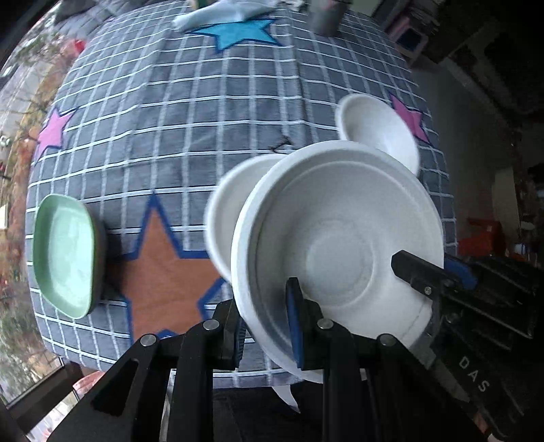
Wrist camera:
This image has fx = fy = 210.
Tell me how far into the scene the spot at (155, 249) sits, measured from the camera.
approx. 18.8 centimeters

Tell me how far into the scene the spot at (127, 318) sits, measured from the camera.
approx. 17.8 centimeters

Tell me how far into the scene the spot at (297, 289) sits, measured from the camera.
approx. 10.0 centimeters

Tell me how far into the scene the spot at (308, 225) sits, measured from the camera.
approx. 12.6 centimeters

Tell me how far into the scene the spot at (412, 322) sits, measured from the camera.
approx. 9.3 centimeters

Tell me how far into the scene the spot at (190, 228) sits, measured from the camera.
approx. 19.5 centimeters

